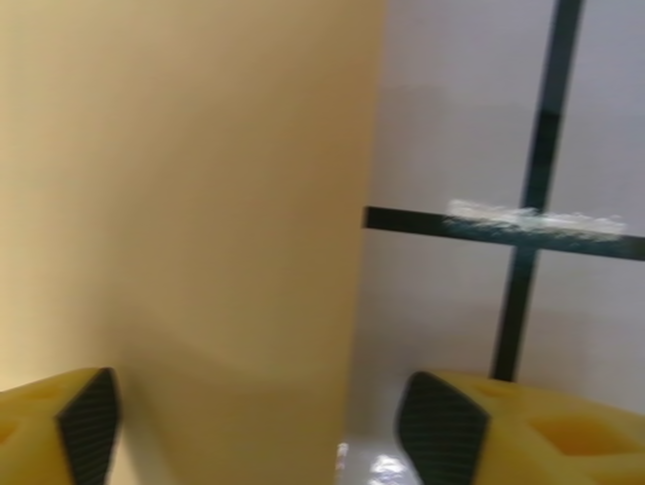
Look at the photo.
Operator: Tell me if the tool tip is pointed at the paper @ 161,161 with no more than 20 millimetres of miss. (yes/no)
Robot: No.
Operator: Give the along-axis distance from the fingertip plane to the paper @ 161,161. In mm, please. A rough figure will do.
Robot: About 15 millimetres.
